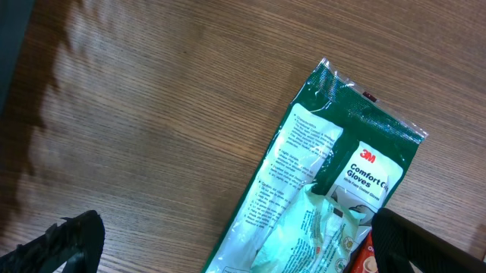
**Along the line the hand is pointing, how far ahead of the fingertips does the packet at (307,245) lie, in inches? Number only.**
2.7

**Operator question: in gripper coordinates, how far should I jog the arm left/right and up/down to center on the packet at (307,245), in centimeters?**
right 5.3; down 9.3

